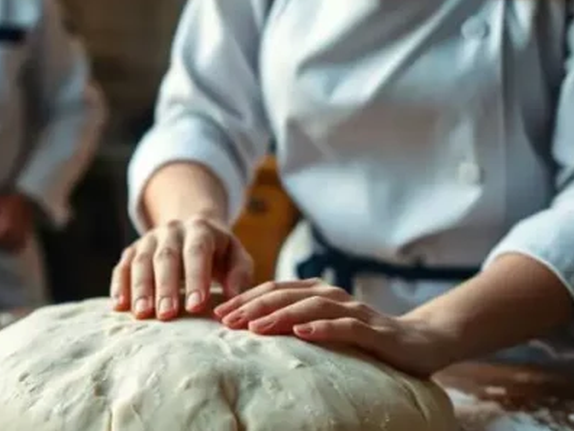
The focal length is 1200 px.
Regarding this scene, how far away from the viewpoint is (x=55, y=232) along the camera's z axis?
3222 millimetres

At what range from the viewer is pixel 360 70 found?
1.35m

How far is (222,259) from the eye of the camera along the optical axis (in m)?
1.25

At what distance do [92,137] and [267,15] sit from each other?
136cm

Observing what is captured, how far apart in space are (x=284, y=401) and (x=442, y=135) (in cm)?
45

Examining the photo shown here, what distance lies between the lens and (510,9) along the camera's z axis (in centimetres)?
131

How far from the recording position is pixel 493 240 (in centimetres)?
137

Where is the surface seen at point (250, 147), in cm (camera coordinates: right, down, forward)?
(-5, -8, 150)

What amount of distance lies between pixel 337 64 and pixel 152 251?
0.33 metres

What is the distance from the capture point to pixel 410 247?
138 centimetres

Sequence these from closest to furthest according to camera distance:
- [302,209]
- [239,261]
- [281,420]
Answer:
1. [281,420]
2. [239,261]
3. [302,209]

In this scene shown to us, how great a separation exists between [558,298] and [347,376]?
28cm

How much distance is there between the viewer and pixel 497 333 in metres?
1.17

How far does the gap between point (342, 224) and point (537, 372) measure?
267mm

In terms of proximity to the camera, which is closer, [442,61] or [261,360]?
[261,360]

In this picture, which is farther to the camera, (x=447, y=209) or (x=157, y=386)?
(x=447, y=209)

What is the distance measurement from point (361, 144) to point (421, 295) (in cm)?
19

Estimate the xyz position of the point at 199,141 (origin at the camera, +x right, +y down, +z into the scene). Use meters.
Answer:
(-0.10, -0.09, 1.42)

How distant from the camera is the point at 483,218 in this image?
4.41 ft

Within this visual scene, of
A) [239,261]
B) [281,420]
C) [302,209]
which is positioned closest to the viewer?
[281,420]

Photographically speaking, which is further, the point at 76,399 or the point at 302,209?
the point at 302,209

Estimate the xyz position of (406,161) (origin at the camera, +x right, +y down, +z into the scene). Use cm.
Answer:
(13, -6, 137)

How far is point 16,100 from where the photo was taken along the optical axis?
2.66 m
